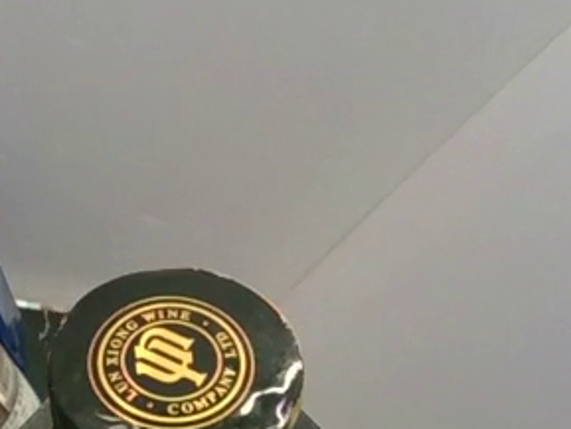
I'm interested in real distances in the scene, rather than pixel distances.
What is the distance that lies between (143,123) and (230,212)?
0.12 m

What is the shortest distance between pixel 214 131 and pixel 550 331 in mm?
261

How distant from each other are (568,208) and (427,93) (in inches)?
5.01

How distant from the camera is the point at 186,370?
3.70 inches

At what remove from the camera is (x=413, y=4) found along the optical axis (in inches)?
22.64

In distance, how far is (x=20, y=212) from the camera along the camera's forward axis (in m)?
0.61

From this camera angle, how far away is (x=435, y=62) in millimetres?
617

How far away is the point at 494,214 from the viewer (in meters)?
0.63

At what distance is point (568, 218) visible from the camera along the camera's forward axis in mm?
582

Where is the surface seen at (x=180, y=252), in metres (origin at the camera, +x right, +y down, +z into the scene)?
(-0.088, 0.032, 0.703)

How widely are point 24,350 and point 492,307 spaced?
344mm

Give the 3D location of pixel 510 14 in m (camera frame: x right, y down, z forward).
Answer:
(0.145, -0.130, 0.601)

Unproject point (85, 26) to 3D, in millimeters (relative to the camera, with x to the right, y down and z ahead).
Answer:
(-121, -112, 514)

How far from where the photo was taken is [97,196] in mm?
627

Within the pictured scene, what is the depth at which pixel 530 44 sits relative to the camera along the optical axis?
62.6 cm

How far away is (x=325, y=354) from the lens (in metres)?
0.72
